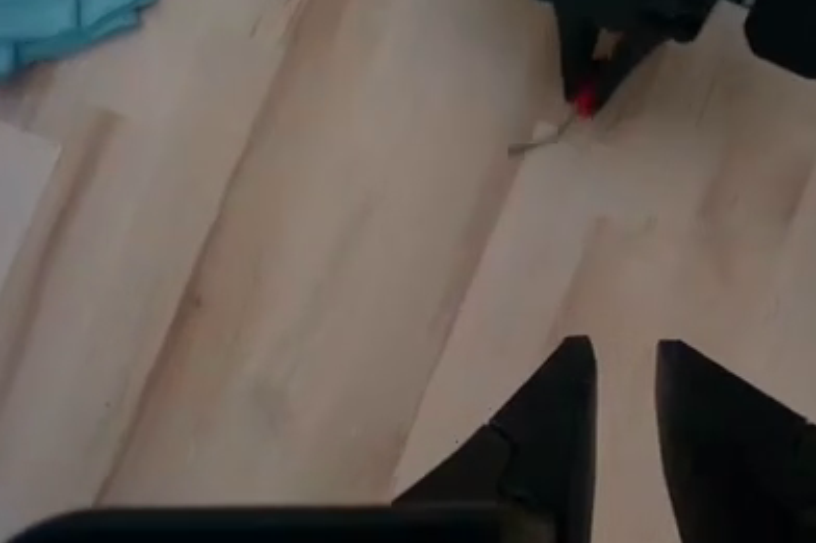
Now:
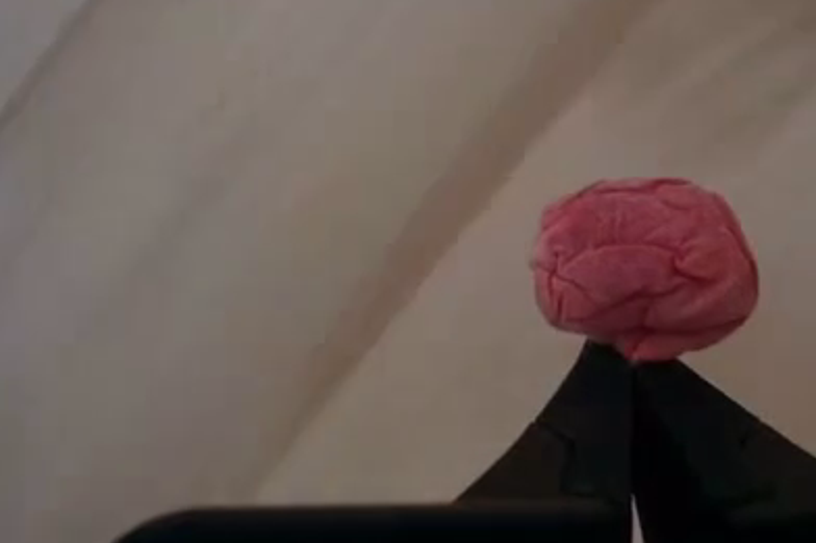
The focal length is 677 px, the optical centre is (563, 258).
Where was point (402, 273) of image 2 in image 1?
[458, 285]
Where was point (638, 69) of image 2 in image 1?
[539, 145]
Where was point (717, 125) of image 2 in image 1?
[586, 159]
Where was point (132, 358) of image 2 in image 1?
[321, 389]
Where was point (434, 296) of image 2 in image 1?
[479, 290]
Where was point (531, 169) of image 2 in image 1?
[505, 210]
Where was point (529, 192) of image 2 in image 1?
[509, 221]
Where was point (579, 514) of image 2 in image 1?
on the gripper
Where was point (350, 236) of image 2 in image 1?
[423, 276]
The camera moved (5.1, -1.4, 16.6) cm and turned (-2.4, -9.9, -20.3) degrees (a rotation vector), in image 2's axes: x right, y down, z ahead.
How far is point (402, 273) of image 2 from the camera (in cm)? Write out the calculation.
Same point in image 1: (458, 285)
Lens distortion: small
Corrected for the turn = (458, 285) rotated by (2.4, 9.9, 20.3) degrees = (576, 240)
Disparity in x = 576 - 402 = 174 px
Pixels from centre = 576 - 563 = 13 px
Depth = (focal length * move right - pixels from centre * move ahead) / disparity = (677 * 5.1 - 13 * 16.6) / 174 = (3452.7 - 215.8) / 174 = 3236.9 / 174 = 18.6 cm
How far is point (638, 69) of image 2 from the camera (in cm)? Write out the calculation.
Same point in image 1: (539, 145)
Lens distortion: small
Corrected for the turn = (539, 145) rotated by (2.4, 9.9, 20.3) degrees = (701, 134)
Disparity in y = 134 - 69 = 65 px
Pixels from centre = 134 - 258 = -124 px
Depth = (focal length * move down - pixels from centre * move ahead) / disparity = (677 * (-1.4) - (-124) * 16.6) / 65 = (-947.8 - (-2058.4)) / 65 = 1110.6 / 65 = 17.1 cm
